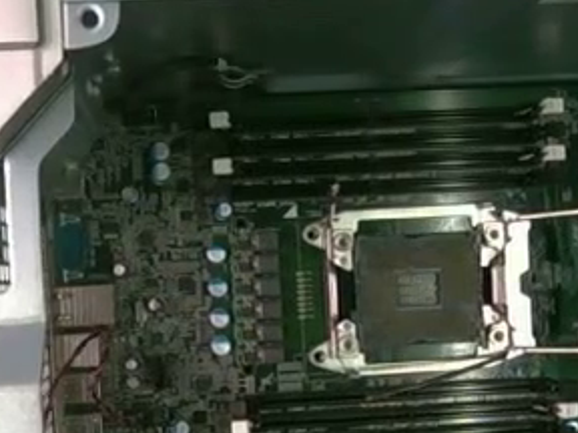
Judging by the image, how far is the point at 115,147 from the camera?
1.168 feet

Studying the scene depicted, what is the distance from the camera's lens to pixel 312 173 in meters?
0.366

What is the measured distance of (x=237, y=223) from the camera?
359mm

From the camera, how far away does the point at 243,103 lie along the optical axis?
359 millimetres

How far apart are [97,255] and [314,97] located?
0.120m

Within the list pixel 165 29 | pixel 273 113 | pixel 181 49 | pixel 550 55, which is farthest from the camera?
pixel 273 113

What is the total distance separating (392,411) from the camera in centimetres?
36.1

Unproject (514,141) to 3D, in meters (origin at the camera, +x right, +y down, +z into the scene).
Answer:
(0.102, -0.033, 0.380)

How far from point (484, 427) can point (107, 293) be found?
0.183m

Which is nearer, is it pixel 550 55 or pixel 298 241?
pixel 550 55

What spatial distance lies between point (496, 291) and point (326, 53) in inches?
5.54

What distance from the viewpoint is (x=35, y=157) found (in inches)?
8.67

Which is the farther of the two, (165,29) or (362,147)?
(362,147)

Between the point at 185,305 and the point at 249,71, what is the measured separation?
0.105 metres

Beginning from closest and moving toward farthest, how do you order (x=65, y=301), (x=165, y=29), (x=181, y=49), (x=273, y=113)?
1. (x=165, y=29)
2. (x=181, y=49)
3. (x=65, y=301)
4. (x=273, y=113)

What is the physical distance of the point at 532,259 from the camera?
37.0cm

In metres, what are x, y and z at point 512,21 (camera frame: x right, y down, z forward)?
(0.073, -0.064, 0.281)

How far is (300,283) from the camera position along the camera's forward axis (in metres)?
0.361

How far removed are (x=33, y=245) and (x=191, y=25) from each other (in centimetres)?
8.4

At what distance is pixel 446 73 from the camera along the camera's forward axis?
0.360 metres

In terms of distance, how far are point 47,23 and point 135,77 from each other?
0.349 ft

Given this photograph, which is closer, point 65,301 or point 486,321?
point 65,301

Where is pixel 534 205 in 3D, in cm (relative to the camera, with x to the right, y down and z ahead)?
(11.2, -0.4, 38.1)
